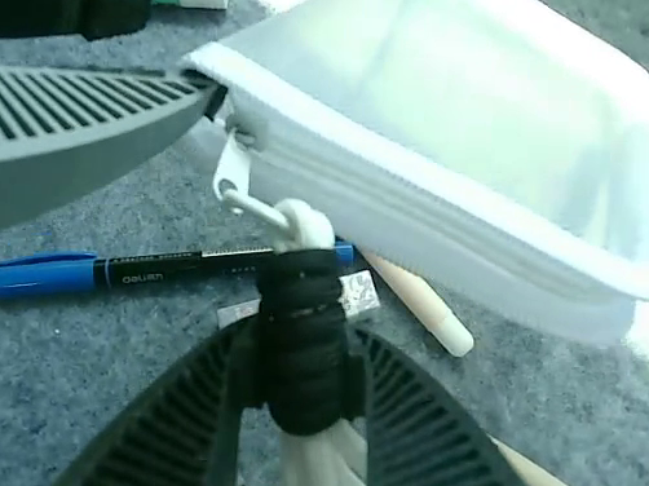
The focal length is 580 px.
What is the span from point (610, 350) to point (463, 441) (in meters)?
0.172

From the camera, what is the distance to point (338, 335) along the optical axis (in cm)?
11.9

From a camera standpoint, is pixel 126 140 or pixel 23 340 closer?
pixel 126 140

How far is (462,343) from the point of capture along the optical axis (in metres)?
0.224

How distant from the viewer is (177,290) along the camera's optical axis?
0.765ft

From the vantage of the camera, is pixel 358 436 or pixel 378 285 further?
pixel 378 285

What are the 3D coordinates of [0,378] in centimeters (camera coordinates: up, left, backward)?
(-4.9, 11.8, -21.6)

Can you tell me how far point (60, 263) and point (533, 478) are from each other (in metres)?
0.189

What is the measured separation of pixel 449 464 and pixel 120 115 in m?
0.084

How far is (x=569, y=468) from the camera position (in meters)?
0.219

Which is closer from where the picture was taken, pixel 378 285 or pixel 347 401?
pixel 347 401

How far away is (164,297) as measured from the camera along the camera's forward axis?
232 millimetres

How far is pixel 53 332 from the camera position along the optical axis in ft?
0.733

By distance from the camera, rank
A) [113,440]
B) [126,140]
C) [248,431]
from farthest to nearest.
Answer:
[248,431] > [126,140] > [113,440]

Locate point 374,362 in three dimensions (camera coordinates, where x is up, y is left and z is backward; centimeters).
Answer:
(-2.3, -1.0, -11.5)

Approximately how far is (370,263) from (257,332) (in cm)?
11.8

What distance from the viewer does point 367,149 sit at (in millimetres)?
151

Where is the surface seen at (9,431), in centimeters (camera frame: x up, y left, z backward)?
(-6.6, 11.1, -21.1)

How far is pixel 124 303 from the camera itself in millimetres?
230

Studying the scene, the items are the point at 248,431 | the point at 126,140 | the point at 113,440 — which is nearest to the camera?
the point at 113,440

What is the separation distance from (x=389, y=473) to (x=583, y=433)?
169mm

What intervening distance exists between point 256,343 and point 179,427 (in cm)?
2.9

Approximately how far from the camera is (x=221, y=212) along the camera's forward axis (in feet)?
0.809
